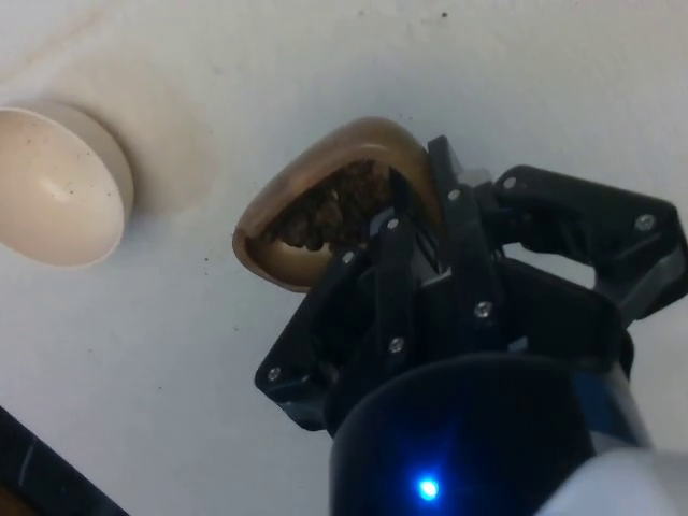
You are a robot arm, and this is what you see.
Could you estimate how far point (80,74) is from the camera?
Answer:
42.2 cm
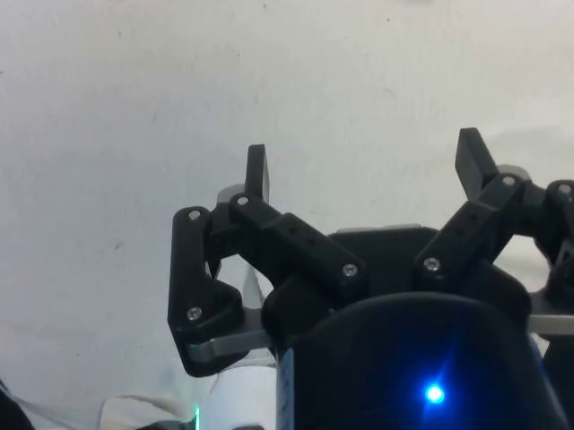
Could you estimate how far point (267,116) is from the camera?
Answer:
54.1 cm
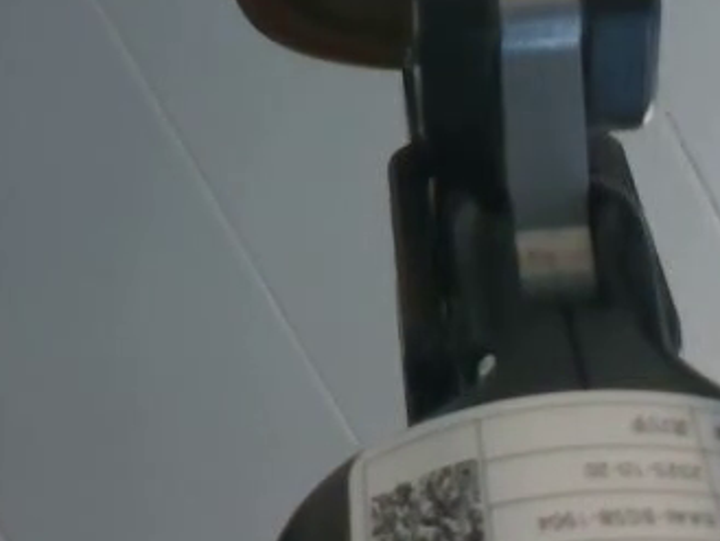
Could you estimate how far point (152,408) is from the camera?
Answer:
126.1 cm
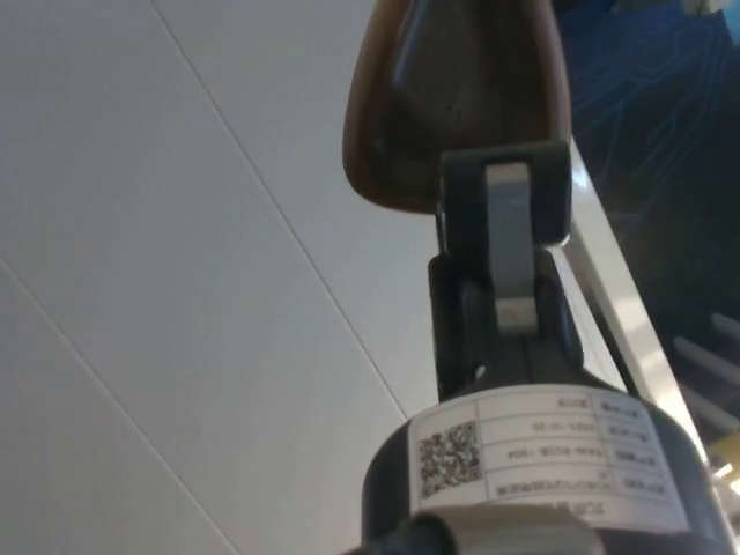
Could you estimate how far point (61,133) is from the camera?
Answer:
94.0 cm
